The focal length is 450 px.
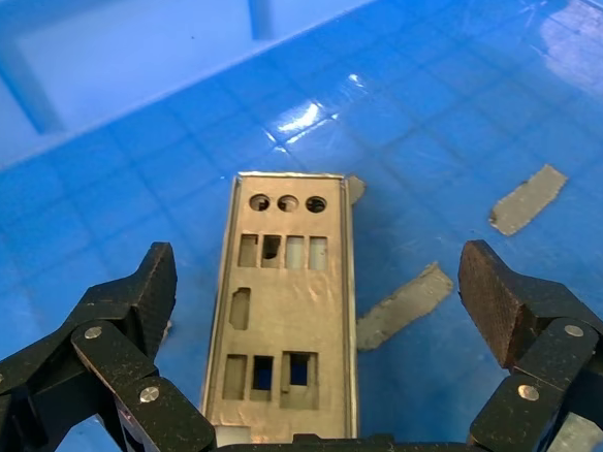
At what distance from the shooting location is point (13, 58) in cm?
17.2

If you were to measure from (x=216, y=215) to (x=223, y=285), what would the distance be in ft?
0.14

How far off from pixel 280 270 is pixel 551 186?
0.415 ft

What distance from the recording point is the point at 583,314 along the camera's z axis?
11.4 centimetres

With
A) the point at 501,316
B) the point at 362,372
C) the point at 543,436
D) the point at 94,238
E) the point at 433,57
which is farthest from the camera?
the point at 433,57

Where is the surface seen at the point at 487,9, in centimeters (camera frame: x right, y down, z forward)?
(10.8, -12.6, 26.4)

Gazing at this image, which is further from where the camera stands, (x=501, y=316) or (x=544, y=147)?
(x=544, y=147)

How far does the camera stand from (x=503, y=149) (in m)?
0.21

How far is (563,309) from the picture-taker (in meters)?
0.12

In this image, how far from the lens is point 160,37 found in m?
0.20

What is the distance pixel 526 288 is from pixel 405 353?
49mm

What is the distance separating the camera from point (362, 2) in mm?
265

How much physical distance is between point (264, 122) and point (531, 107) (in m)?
0.13

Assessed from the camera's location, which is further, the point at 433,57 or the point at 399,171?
the point at 433,57

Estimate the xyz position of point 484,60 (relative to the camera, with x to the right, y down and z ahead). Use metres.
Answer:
(0.096, -0.088, 0.240)

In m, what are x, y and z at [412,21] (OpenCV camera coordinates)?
(0.063, -0.117, 0.258)

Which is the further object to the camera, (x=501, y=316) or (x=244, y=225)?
(x=244, y=225)

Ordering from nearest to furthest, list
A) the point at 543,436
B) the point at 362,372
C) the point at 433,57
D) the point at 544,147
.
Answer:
the point at 543,436, the point at 362,372, the point at 544,147, the point at 433,57

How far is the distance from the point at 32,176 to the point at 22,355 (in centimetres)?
12.4

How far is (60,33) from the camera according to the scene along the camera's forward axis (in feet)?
0.58

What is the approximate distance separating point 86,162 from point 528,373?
0.621ft

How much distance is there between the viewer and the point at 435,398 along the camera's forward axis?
0.15 metres

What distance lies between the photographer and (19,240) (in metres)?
0.18
